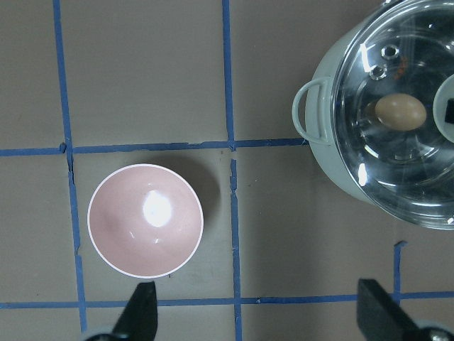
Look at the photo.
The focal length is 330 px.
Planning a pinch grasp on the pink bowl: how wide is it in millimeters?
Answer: 147 millimeters.
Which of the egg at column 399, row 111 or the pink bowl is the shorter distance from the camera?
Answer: The egg.
